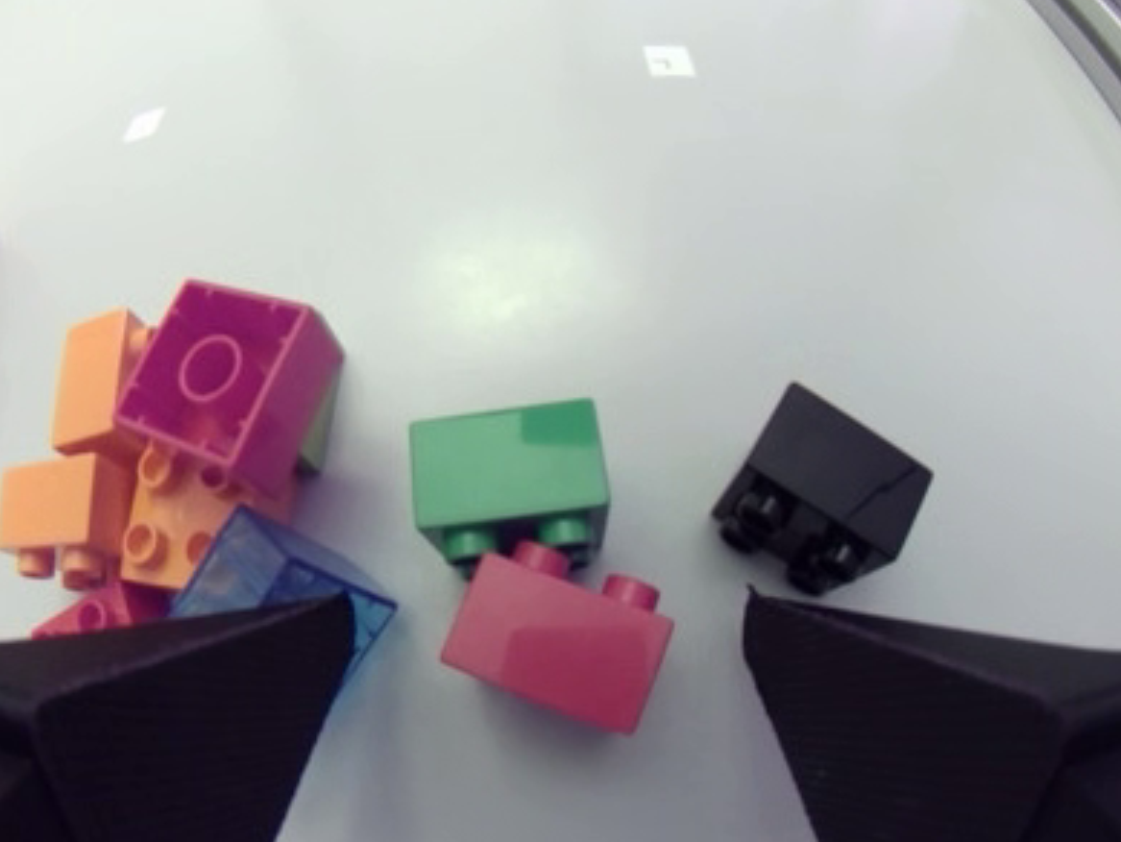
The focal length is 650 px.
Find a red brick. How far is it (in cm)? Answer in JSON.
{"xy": [560, 641], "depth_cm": 9.4}
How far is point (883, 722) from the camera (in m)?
0.062
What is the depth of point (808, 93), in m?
0.182
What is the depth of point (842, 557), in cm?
10.2
